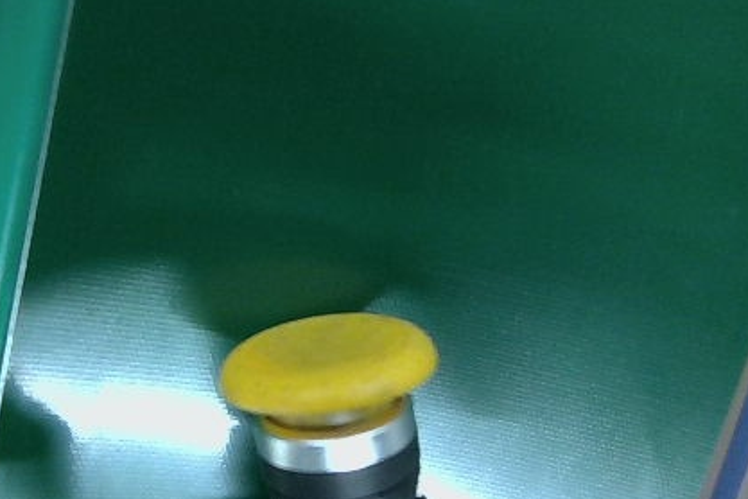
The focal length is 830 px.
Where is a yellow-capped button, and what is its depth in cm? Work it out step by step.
Location: (307, 370)
Opposite edges: (220, 385), (434, 347)
Size in pixels = √((434 - 220)² + (385 - 347)²) = 217 px
Actual size ≈ 4.1 cm
Distance = focal length × actual size / size in pixels = 830 × 4.1 / 217 = 15.7 cm
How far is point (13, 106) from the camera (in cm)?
19.1
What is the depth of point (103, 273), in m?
0.152
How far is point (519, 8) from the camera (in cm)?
15.2
